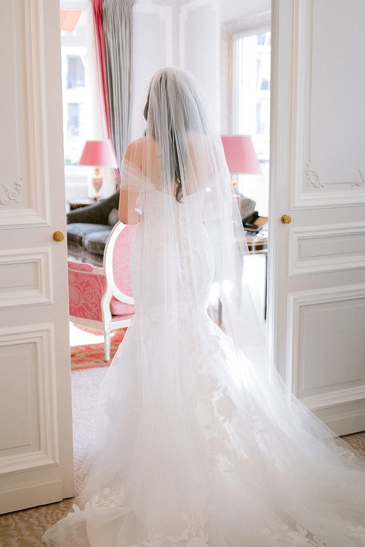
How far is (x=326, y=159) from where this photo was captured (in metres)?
3.03

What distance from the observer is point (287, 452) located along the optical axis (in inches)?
97.1

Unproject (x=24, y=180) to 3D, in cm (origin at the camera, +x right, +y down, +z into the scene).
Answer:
(-62, -37, 243)

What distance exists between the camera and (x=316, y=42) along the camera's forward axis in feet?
9.55

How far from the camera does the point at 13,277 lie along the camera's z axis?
2.46 m

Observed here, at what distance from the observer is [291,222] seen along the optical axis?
2.97 m

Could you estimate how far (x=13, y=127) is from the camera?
7.80 feet

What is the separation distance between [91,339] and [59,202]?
8.42 feet

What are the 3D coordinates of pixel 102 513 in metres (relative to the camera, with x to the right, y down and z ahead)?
(-0.30, 0.90, 2.35)

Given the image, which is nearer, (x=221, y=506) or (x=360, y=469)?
(x=221, y=506)

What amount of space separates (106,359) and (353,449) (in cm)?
190

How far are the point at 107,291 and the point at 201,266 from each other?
1.73m

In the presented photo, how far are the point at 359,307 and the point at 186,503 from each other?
1475 mm

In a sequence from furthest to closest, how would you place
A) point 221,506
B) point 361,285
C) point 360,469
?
point 361,285 → point 360,469 → point 221,506

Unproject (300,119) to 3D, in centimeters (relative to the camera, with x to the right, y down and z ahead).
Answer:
(55, -72, 292)

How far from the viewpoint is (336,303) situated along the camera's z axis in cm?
317

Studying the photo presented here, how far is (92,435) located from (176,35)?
18.6 feet

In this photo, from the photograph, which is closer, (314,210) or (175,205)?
(175,205)

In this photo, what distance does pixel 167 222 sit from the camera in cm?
246

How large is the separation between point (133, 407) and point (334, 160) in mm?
1521

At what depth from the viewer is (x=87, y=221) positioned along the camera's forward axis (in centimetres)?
645

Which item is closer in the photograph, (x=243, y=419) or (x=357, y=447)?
(x=243, y=419)

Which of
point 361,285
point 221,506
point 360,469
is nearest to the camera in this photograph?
point 221,506
